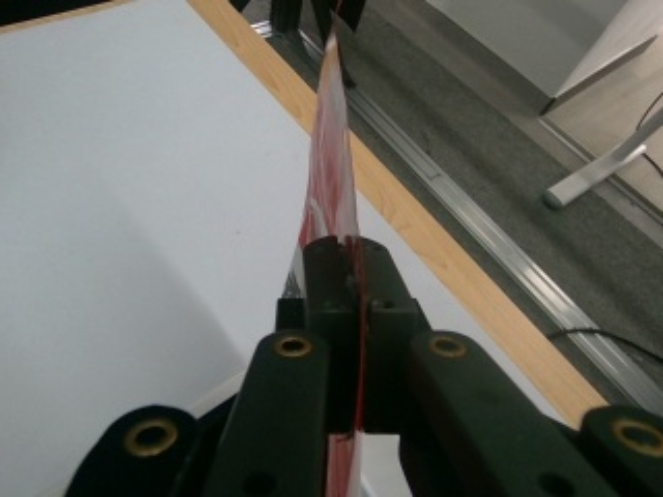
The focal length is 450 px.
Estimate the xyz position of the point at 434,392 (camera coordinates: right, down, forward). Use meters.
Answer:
(0.014, 0.020, 0.063)

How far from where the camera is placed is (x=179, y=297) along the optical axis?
0.367m

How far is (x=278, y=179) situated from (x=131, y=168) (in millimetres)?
141

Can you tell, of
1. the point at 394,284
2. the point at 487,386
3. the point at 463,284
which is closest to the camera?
the point at 487,386

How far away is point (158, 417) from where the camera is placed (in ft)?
0.191

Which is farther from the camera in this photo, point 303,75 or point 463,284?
point 303,75

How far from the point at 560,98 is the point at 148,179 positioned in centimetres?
160.9

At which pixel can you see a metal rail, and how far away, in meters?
[527, 266], 1.295 meters

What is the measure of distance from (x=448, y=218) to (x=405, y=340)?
1.287 meters

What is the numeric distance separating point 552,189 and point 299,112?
113.4cm

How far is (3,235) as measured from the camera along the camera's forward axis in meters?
0.362

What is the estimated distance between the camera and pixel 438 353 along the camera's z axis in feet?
0.232

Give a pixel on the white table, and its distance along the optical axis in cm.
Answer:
(54, 208), 38.3 cm

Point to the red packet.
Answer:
[336, 181]

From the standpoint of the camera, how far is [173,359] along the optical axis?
0.342 m

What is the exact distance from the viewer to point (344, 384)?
0.083m

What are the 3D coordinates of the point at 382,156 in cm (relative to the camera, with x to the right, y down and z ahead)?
(15.3, -28.1, 138.8)

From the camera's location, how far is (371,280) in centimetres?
9.0

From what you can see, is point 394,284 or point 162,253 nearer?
point 394,284

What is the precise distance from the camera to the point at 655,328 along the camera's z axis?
1276mm
